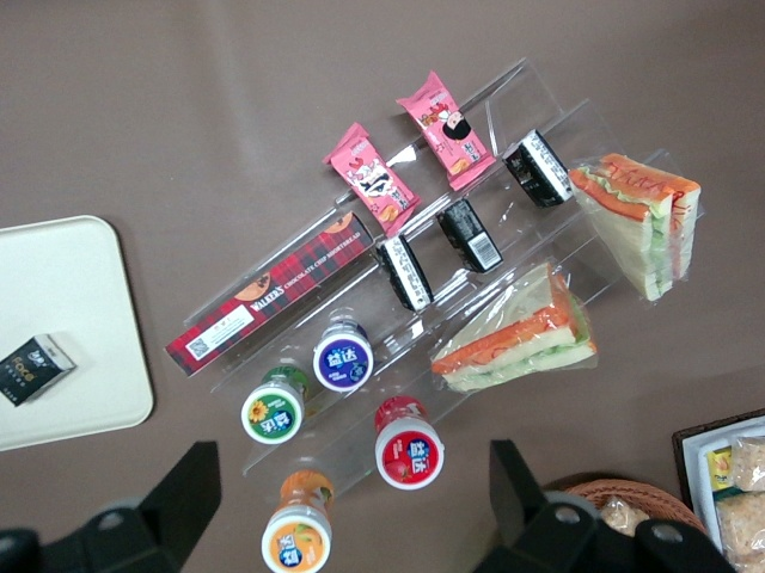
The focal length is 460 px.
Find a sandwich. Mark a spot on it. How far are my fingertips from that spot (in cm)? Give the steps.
Where the fingertips would meet: pixel (358, 445), depth ≈ 15.5 cm
Sandwich: pixel (641, 208), depth ≈ 34.8 cm
Ahead = object depth - fingertip depth = 34.8 - 15.5 = 19.3 cm
Right of the fingertips ≈ 20.3 cm
Down from the fingertips ≈ -11.3 cm
Distance = √(ahead² + right² + down²) = √(19.3² + 20.3² + (-11.3)²) = 30.2 cm
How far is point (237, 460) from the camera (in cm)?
58.8
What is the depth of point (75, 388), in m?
0.566
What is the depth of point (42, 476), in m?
0.574
